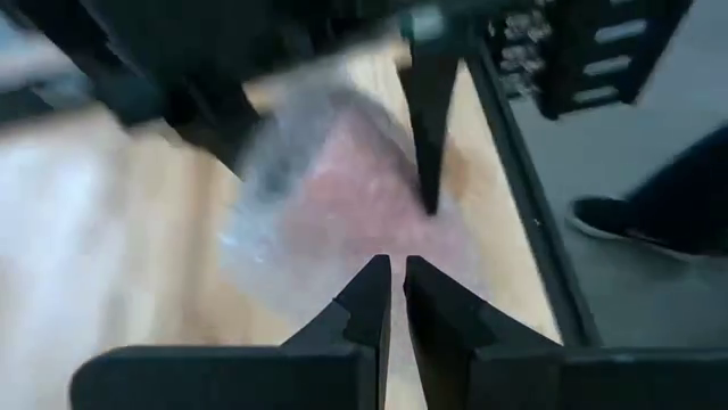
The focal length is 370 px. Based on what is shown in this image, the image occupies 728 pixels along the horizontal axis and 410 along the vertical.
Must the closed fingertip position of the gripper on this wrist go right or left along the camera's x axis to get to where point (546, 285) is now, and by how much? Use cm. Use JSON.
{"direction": "right", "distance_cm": 10.0}

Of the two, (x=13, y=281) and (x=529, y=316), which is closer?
(x=529, y=316)

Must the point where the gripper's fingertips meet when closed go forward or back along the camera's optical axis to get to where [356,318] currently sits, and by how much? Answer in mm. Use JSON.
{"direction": "back", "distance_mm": 43}

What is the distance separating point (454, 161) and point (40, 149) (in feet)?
1.548

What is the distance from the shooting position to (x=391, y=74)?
35.2 centimetres

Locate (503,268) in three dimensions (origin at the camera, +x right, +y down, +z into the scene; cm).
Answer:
(8.7, 3.9, 23.5)

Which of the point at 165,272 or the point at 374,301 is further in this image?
the point at 165,272

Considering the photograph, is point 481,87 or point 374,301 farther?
point 481,87

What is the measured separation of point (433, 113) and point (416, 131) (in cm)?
1.1

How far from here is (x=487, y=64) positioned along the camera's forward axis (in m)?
0.324

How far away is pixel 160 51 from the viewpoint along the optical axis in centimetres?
12.5

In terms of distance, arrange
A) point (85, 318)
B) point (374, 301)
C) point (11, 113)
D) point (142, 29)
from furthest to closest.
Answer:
point (11, 113)
point (85, 318)
point (142, 29)
point (374, 301)

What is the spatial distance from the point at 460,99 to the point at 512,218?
11.9cm

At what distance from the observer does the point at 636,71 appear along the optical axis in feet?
1.311

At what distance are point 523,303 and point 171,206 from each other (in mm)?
307

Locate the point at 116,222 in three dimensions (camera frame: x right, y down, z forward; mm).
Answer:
(-237, 14, 345)

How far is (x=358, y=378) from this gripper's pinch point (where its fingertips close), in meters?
0.075

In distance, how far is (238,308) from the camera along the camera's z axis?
0.895 ft

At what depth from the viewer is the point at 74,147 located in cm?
41.9

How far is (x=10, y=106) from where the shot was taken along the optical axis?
463 mm

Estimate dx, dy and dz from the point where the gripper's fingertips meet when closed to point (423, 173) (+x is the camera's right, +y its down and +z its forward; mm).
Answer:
(18, -36, 75)

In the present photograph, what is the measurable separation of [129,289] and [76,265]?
2.77 inches

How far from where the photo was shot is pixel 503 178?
0.269 metres

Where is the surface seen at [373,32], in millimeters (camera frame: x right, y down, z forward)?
(3, -77, 160)

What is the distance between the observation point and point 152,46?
0.123 meters

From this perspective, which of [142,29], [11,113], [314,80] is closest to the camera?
[142,29]
